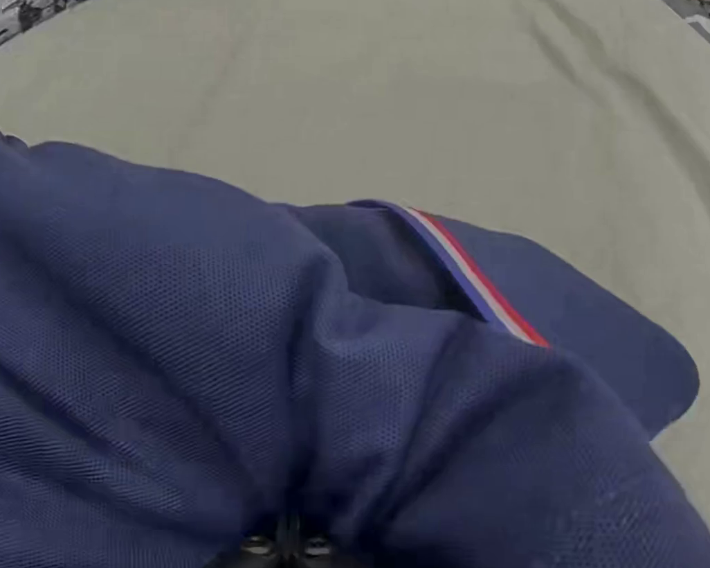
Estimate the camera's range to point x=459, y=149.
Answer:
181 mm
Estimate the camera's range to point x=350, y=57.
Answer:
233 mm
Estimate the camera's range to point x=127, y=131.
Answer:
214 mm
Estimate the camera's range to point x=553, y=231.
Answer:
156 mm
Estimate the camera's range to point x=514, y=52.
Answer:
237 mm
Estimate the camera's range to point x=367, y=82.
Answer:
215 mm
